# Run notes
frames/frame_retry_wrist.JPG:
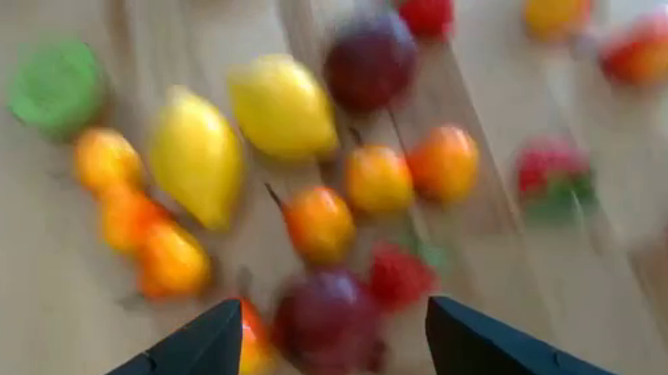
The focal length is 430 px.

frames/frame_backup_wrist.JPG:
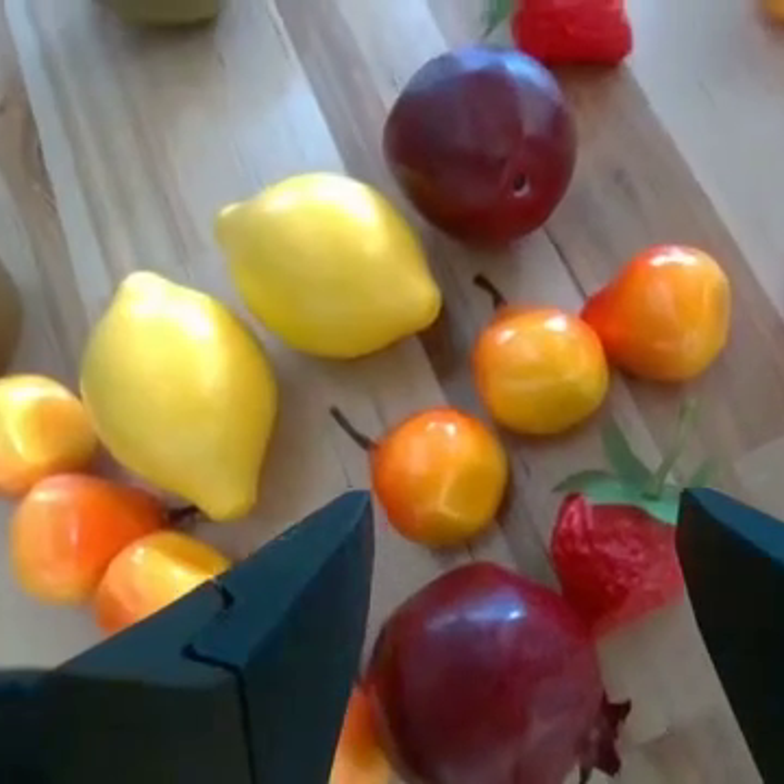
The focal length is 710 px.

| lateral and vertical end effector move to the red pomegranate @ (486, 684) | Left: 1 centimeter and down: 4 centimeters |
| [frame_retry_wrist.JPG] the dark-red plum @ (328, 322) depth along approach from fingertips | 5 centimeters |
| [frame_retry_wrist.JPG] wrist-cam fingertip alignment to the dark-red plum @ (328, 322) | Left: 0 centimeters and down: 3 centimeters |
